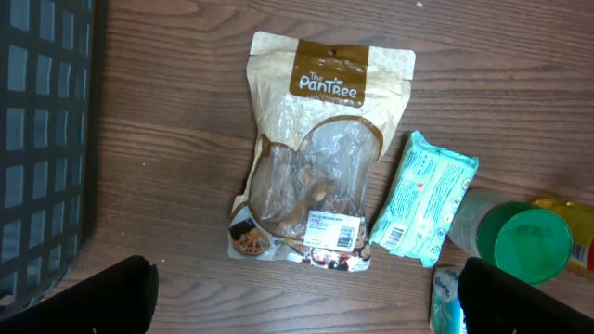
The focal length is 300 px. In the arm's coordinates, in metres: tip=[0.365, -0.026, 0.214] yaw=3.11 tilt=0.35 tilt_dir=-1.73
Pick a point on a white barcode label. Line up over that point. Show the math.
White barcode label: at (332, 228)
Going straight down, the gripper lands at: (287, 182)
Error right in the image: about 0.043 m
Error up in the image: about -0.044 m
Image right, in the arm's axes = (cos(yaw), sin(yaw)) = (cos(3.11), sin(3.11)) = (-1.000, 0.032)
Image up, in the arm's axes = (-sin(yaw), cos(yaw)) = (-0.032, -1.000)
Move = error right * image right + error up * image up = 0.043 * (-1.000, 0.032) + (-0.044) * (-0.032, -1.000) = (-0.042, 0.045) m
New position = tip + move = (0.365, -0.026) + (-0.042, 0.045) = (0.323, 0.019) m
Distance to move = sqrt((-0.042)^2 + 0.045^2) = 0.062 m
Lined up before the move (within 0.02 m)? 0.062 >= 0.02, so no
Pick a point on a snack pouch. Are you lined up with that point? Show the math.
Snack pouch: at (330, 89)
Going straight down, the gripper lands at: (287, 182)
Error right in the image: about 0.039 m
Error up in the image: about 0.085 m
Image right, in the arm's axes = (cos(yaw), sin(yaw)) = (cos(3.11), sin(3.11)) = (-1.000, 0.032)
Image up, in the arm's axes = (-sin(yaw), cos(yaw)) = (-0.032, -1.000)
Move = error right * image right + error up * image up = 0.039 * (-1.000, 0.032) + 0.085 * (-0.032, -1.000) = (-0.042, -0.084) m
New position = tip + move = (0.365, -0.026) + (-0.042, -0.084) = (0.323, -0.110) m
Distance to move = sqrt((-0.042)^2 + (-0.084)^2) = 0.094 m
Lined up (within 0.02 m)? 0.094 >= 0.02, so no
